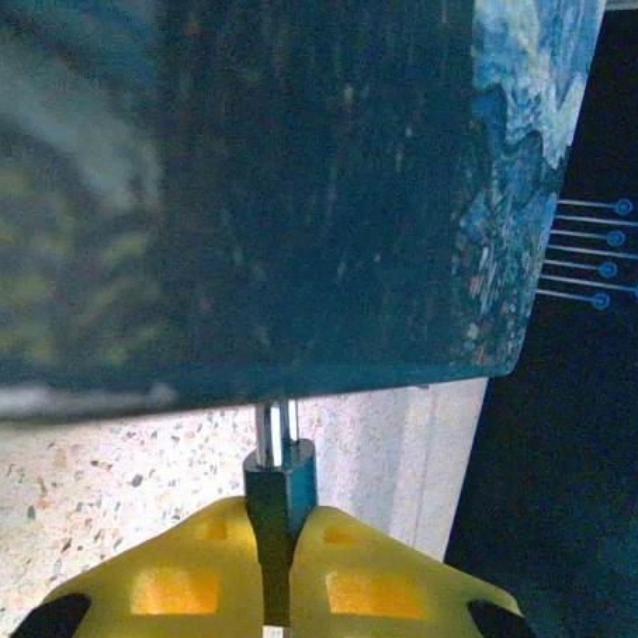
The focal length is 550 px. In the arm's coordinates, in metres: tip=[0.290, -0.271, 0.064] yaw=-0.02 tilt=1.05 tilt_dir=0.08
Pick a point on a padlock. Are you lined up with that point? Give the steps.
Padlock: at (281, 492)
Going straight down, the gripper lands at: (68, 448)
Gap right in the image ~ -0.003 m
Gap up in the image ~ 0.014 m (as if seen from straight overhead; perspective puts the point's pixel below the landing spot)
Image right, in the arm's axes = (cos(yaw), sin(yaw)) = (cos(-0.02), sin(-0.02)) = (1.000, -0.020)
Image up, in the arm's axes = (-sin(yaw), cos(yaw)) = (0.020, 1.000)
Move = gap right * image right + gap up * image up = -0.003 * (1.000, -0.020) + 0.014 * (0.020, 1.000) = (-0.003, 0.014) m
Goal = tip + move = (0.290, -0.271) + (-0.003, 0.014) = (0.287, -0.257) m
Distance to move = sqrt((-0.003)**2 + 0.014**2) = 0.014 m
Lined up (within 0.02 m)? 0.014 < 0.02, so yes
